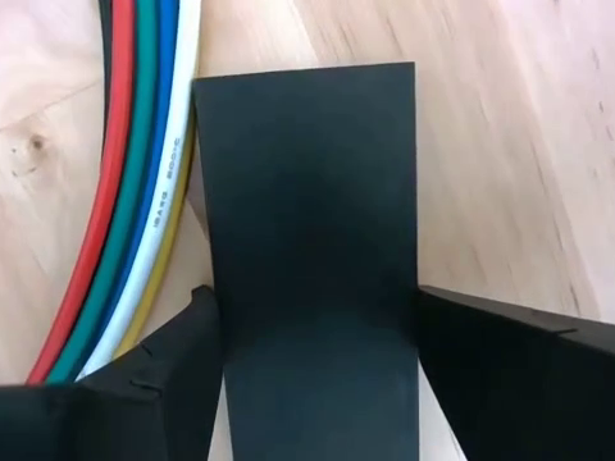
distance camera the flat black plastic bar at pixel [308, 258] 3.9 inches
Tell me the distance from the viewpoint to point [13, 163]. 3.9 inches
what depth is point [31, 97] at 3.8 inches
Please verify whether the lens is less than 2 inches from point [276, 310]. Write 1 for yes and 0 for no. 0
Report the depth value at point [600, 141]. 4.2 inches
